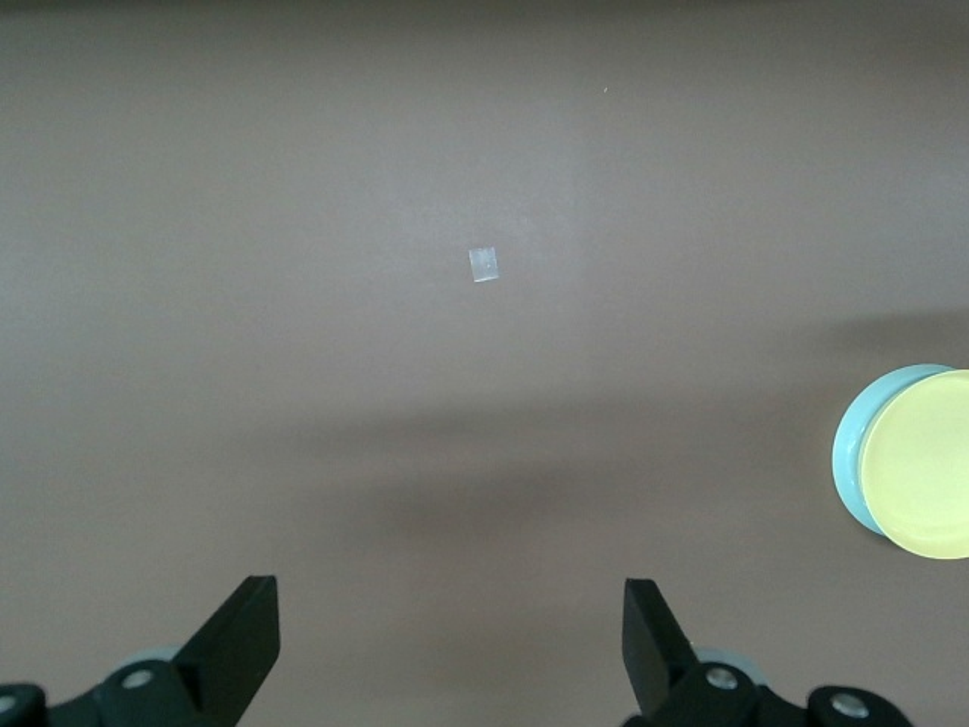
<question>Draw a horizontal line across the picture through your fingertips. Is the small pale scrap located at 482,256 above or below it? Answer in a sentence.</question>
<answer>The small pale scrap located at 482,256 appears above the fingertips in the picture.</answer>
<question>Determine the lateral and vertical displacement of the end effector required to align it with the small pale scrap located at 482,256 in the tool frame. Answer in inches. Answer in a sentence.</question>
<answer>The alignment correction needed for the small pale scrap located at 482,256 in the end effector's frame is 0.1 inches right and 5.3 inches up.</answer>
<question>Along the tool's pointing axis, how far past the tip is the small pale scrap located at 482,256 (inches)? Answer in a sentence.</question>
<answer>Depth-wise, along the approach, the small pale scrap located at 482,256 lies in front of the fingers by 15.8 inches.</answer>
